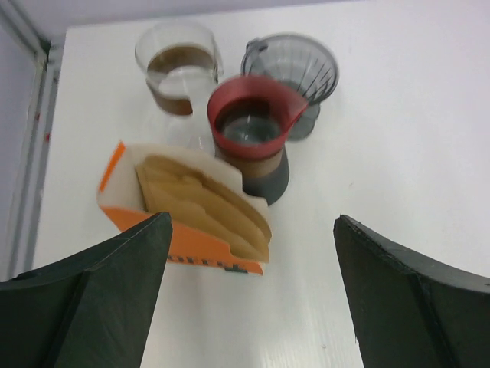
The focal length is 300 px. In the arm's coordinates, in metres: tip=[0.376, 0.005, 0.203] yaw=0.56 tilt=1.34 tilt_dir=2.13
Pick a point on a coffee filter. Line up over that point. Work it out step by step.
Coffee filter: pixel (201, 202)
Going straight down, the gripper lands at: (253, 281)
Error right in the picture ~ -0.042 m
Error up in the picture ~ 0.049 m
Picture right, in the arm's axes = (cos(yaw), sin(yaw)) = (cos(0.56), sin(0.56)) = (0.847, 0.531)
Picture up, in the arm's axes = (-sin(yaw), cos(yaw)) = (-0.531, 0.847)
Move = error right * picture right + error up * picture up = -0.042 * (0.847, 0.531) + 0.049 * (-0.531, 0.847) = (-0.062, 0.019) m
Goal = tip + move = (0.376, 0.005) + (-0.062, 0.019) = (0.314, 0.024) m
Length of the move = sqrt((-0.062)**2 + 0.019**2) = 0.065 m
Lined up to begin with (within 0.02 m)? 0.065 >= 0.02, so no
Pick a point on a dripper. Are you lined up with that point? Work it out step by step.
Dripper: pixel (295, 71)
Going straight down, the gripper lands at: (253, 281)
Error right in the picture ~ 0.051 m
Error up in the picture ~ 0.238 m
Picture right, in the arm's axes = (cos(yaw), sin(yaw)) = (cos(0.56), sin(0.56)) = (0.847, 0.531)
Picture up, in the arm's axes = (-sin(yaw), cos(yaw)) = (-0.531, 0.847)
Move = error right * picture right + error up * picture up = 0.051 * (0.847, 0.531) + 0.238 * (-0.531, 0.847) = (-0.083, 0.229) m
Goal = tip + move = (0.376, 0.005) + (-0.083, 0.229) = (0.293, 0.234) m
Length of the move = sqrt((-0.083)**2 + 0.229**2) = 0.244 m
Lined up (within 0.02 m)? 0.244 >= 0.02, so no
